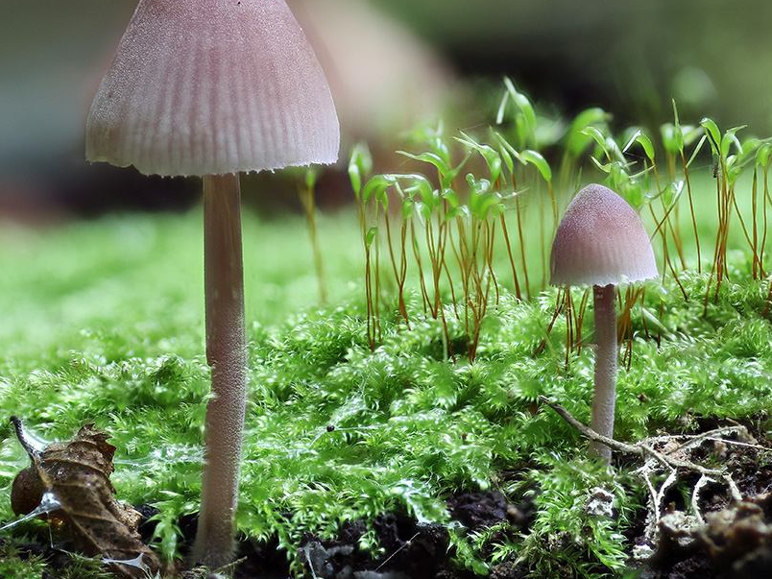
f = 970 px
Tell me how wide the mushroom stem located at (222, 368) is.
about 2 millimeters
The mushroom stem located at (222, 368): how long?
about 29 millimeters
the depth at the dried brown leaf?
about 70 millimeters
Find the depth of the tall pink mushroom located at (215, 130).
about 63 millimeters
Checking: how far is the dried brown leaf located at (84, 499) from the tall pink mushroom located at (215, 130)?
about 29 millimeters
